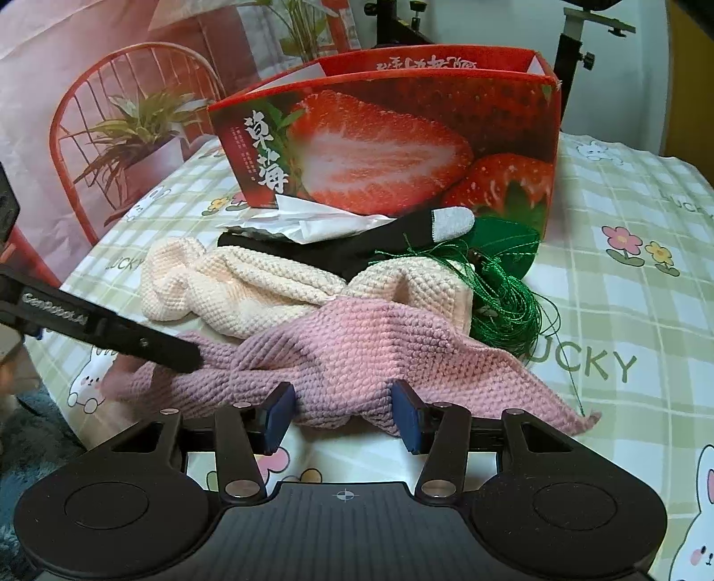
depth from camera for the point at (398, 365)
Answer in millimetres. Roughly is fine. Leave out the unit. 142
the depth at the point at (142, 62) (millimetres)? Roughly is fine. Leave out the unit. 445
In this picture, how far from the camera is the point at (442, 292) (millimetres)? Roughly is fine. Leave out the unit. 150
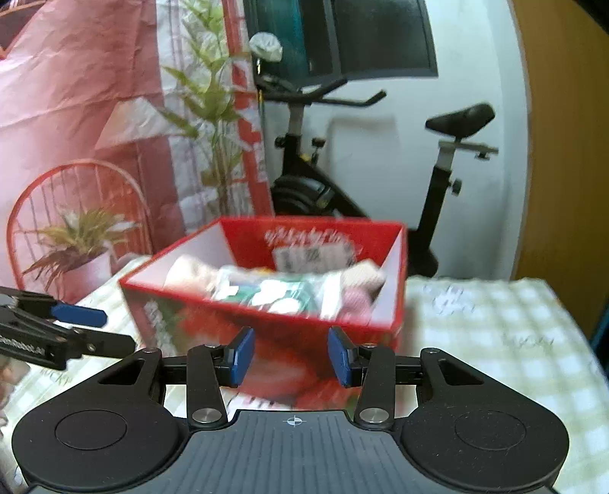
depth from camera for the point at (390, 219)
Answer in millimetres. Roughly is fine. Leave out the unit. 1258
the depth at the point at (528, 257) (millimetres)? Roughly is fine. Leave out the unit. 472
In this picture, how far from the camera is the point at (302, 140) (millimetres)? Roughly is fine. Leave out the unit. 1100
